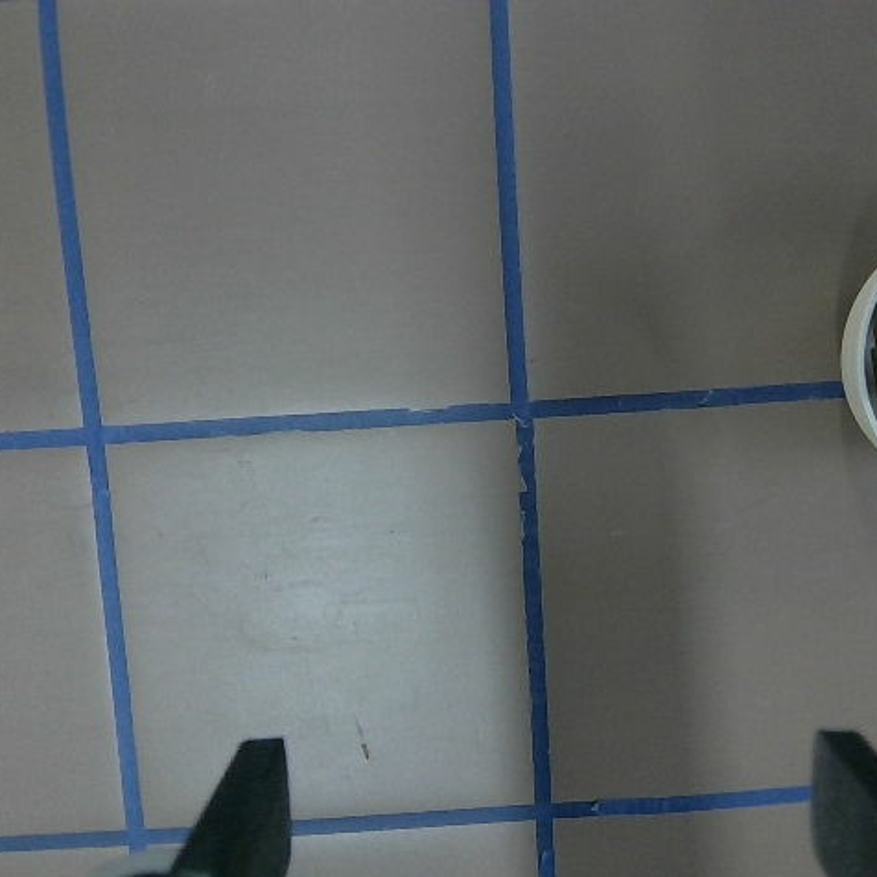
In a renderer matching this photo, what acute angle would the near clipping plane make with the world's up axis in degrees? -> 80
